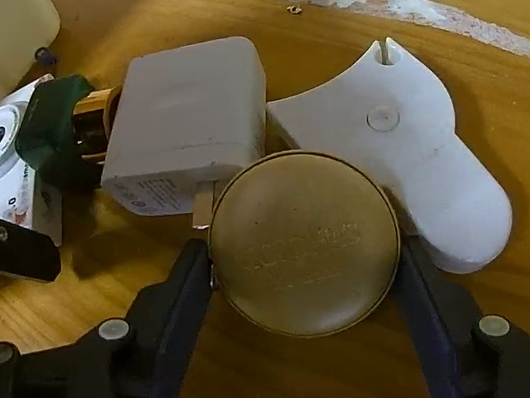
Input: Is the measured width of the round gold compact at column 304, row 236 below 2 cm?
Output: No.
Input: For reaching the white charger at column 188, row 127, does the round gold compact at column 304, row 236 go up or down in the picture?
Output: Up.
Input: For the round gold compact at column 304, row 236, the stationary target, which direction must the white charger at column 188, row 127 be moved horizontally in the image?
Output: Right.
